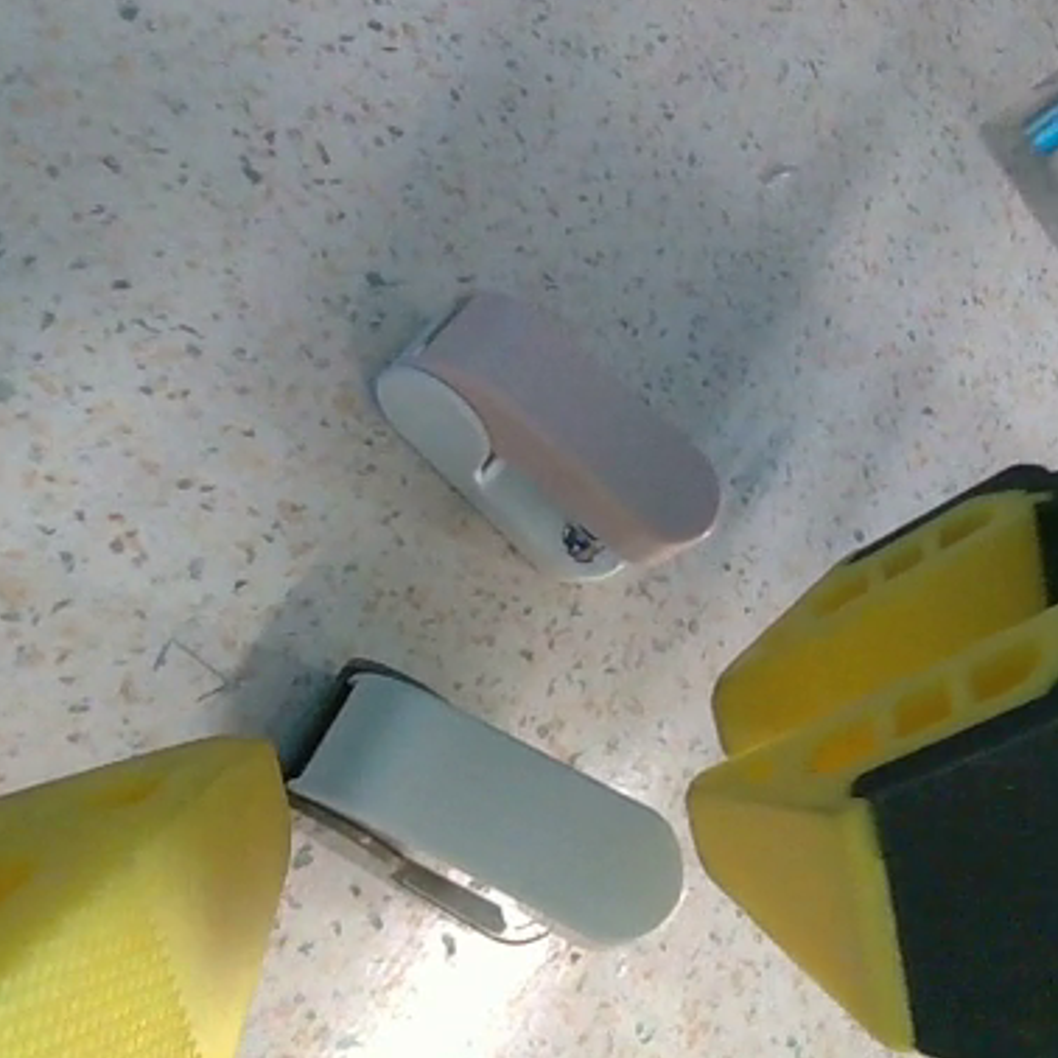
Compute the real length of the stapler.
Roughly 62 millimeters
